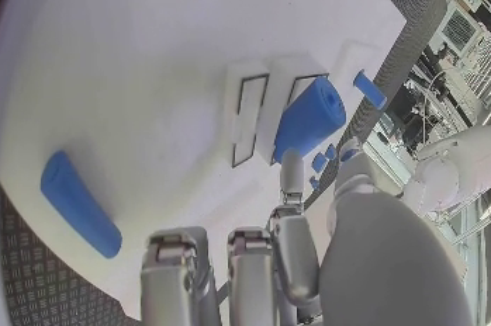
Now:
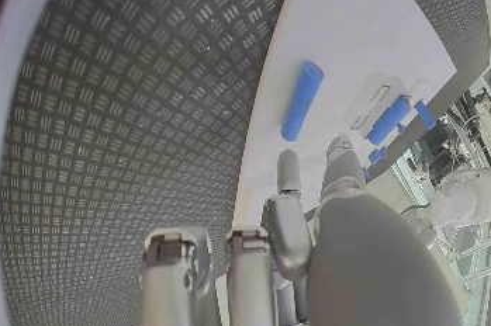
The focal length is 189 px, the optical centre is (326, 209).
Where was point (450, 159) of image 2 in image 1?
[423, 123]
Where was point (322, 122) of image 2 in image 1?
[180, 182]
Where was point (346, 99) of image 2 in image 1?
[197, 131]
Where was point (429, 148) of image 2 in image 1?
[399, 117]
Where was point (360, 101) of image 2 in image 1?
[228, 121]
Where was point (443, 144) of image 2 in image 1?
[412, 109]
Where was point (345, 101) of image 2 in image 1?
[197, 136]
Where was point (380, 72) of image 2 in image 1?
[243, 57]
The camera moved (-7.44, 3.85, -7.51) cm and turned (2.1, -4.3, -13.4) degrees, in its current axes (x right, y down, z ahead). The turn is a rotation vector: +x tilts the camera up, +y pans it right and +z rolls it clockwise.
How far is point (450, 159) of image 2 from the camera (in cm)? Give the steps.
Same point in image 1: (423, 123)
Lens distortion: too large to triangulate
Depth by eye ≈ 161.5 cm
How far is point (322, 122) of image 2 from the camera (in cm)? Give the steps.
Same point in image 1: (180, 182)
Lens distortion: too large to triangulate
Depth by eye ≈ 17.9 cm
